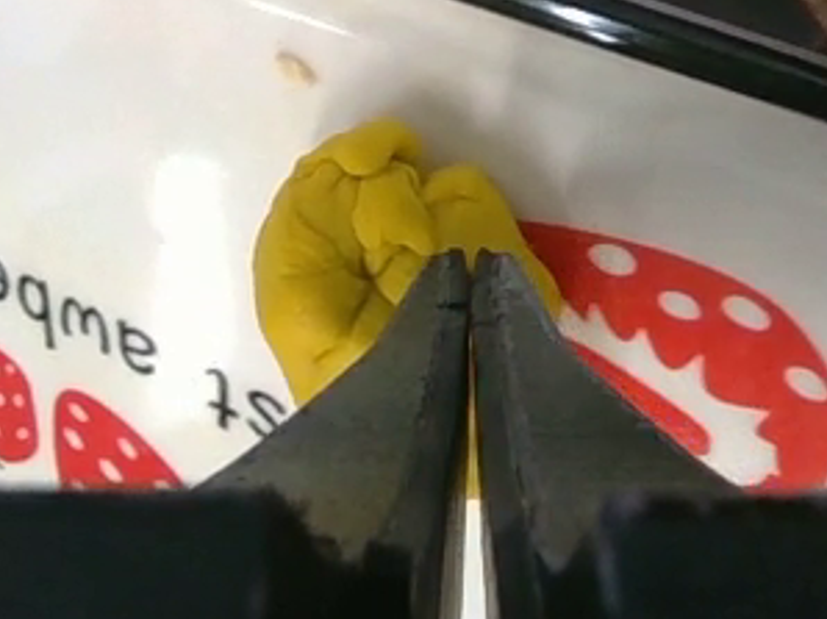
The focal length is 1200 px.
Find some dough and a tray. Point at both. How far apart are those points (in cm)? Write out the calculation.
Dough: pixel (345, 240), depth ≈ 16.3 cm
Tray: pixel (6, 92), depth ≈ 21.1 cm
Gap across the image ≈ 6.9 cm
Depth gap = 21.1 − 16.3 = 4.8 cm
Distance = √(gap across the image² + depth gap²) = √(6.9² + 4.8²) = 8.4 cm
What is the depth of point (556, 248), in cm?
16.6
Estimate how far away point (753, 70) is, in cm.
13.7
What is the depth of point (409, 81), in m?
0.166
